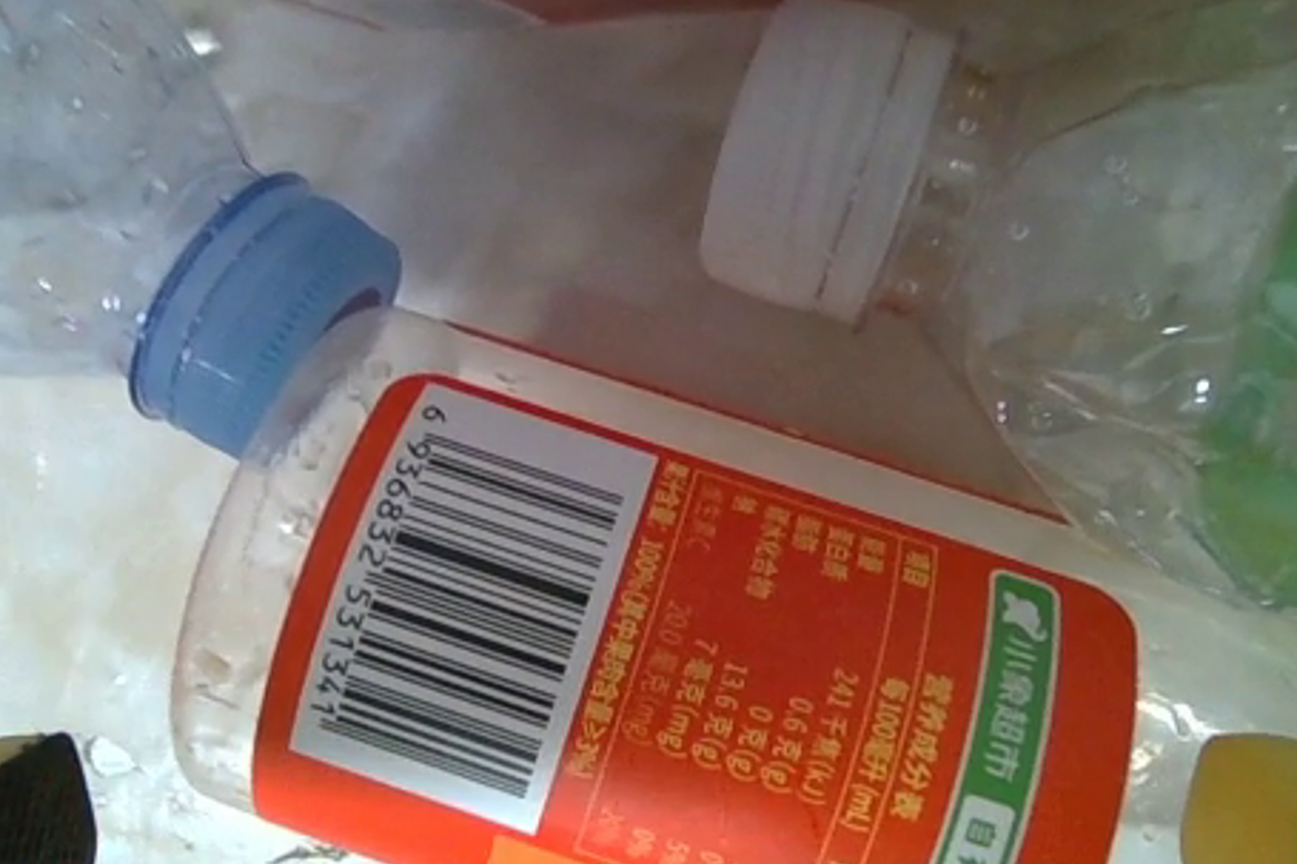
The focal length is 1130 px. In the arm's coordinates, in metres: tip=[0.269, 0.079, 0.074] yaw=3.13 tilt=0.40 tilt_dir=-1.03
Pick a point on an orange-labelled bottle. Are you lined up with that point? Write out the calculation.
Orange-labelled bottle: at (688, 757)
Spot straight below the gripper: (645, 774)
Gap right in the picture ≈ 0.004 m
Gap up in the picture ≈ 0.002 m
Picture right, in the arm's axes = (cos(yaw), sin(yaw)) = (cos(3.13), sin(3.13)) = (-1.000, 0.012)
Picture up, in the arm's axes = (-sin(yaw), cos(yaw)) = (-0.012, -1.000)
Move = gap right × picture right + gap up × picture up = 0.004 × (-1.000, 0.012) + 0.002 × (-0.012, -1.000) = (-0.004, -0.002) m
Goal = tip + move = (0.269, 0.079) + (-0.004, -0.002) = (0.265, 0.077) m
Distance to move = √((-0.004)² + (-0.002)²) = 0.004 m
Lined up (within 0.02 m)? 0.004 < 0.02, so yes
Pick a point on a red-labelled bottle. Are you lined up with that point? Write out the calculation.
Red-labelled bottle: at (702, 671)
Spot straight below the gripper: (645, 774)
Gap right in the picture ≈ 0.005 m
Gap up in the picture ≈ 0.009 m
Picture right, in the arm's axes = (cos(yaw), sin(yaw)) = (cos(3.13), sin(3.13)) = (-1.000, 0.012)
Picture up, in the arm's axes = (-sin(yaw), cos(yaw)) = (-0.012, -1.000)
Move = gap right × picture right + gap up × picture up = 0.005 × (-1.000, 0.012) + 0.009 × (-0.012, -1.000) = (-0.005, -0.009) m
Goal = tip + move = (0.269, 0.079) + (-0.005, -0.009) = (0.264, 0.070) m
Distance to move = √((-0.005)² + (-0.009)²) = 0.010 m
Lined up (within 0.02 m)? 0.010 < 0.02, so yes
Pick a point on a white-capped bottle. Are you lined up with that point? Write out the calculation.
White-capped bottle: at (1144, 329)
Spot straight below the gripper: (645, 774)
Gap right in the picture ≈ 0.043 m
Gap up in the picture ≈ 0.037 m
Picture right, in the arm's axes = (cos(yaw), sin(yaw)) = (cos(3.13), sin(3.13)) = (-1.000, 0.012)
Picture up, in the arm's axes = (-sin(yaw), cos(yaw)) = (-0.012, -1.000)
Move = gap right × picture right + gap up × picture up = 0.043 × (-1.000, 0.012) + 0.037 × (-0.012, -1.000) = (-0.043, -0.036) m
Goal = tip + move = (0.269, 0.079) + (-0.043, -0.036) = (0.226, 0.043) m
Distance to move = √((-0.043)² + (-0.036)²) = 0.056 m
Lined up (within 0.02 m)? 0.056 ≥ 0.02, so no
